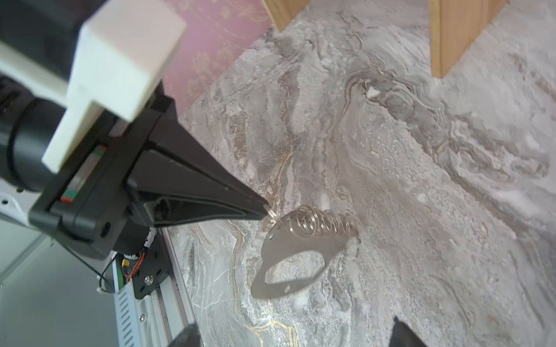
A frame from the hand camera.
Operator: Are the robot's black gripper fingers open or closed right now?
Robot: The gripper looks closed, with its pointed fingers brought together at the tip.
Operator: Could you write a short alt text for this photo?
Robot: A black robot gripper reaches toward a flat silver-grey item with a large oval hole on a marbled surface.
Operator: Looking at this photo, what's the depth of the surface at x=397, y=292? Use cm. Number only.
Robot: 24.6
Operator: what is distance of the table seen at x=484, y=244 to the camera
Use cm. Number only.
Robot: 23.0
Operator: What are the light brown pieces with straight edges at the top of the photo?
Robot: They look like pieces of wood, only partly in view.
